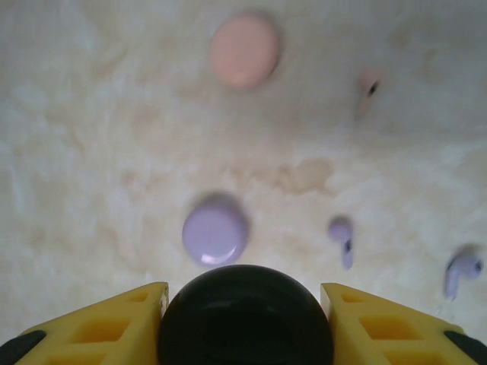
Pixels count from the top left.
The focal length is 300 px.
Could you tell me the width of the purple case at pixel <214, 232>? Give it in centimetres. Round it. around 5 cm
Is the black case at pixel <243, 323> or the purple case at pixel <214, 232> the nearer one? the black case
